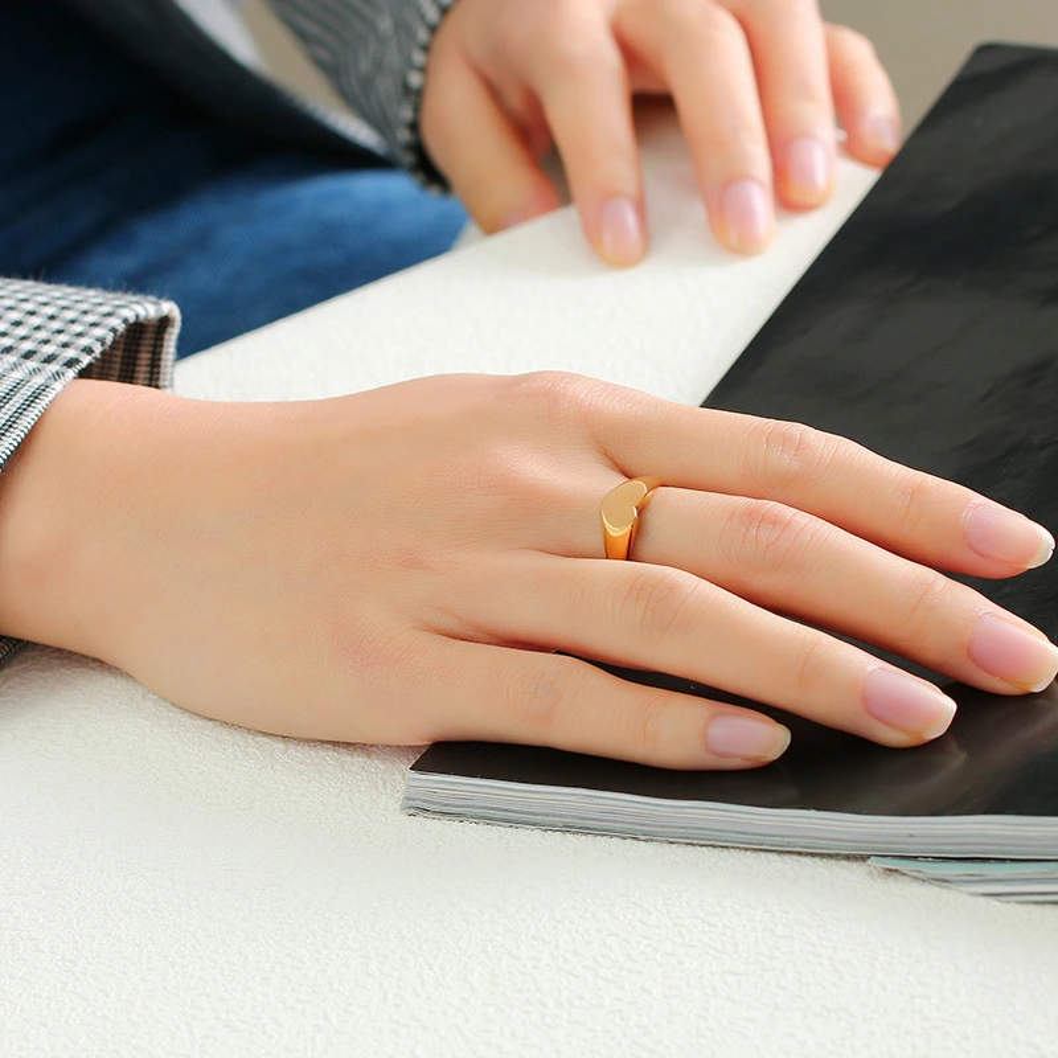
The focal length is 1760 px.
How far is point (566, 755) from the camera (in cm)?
27.8
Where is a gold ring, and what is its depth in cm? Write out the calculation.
Position in the image: (624, 513)
Endpoints: (607, 557), (639, 478)
Apparent span = √((639 - 607)² + (557 - 478)²) = 85 px
Real span ≈ 1.4 cm
Depth = focal length · real span / apparent span = 1760 · 1.4 / 85 = 29.0 cm
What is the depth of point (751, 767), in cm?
26.4
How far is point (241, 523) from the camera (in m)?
0.31
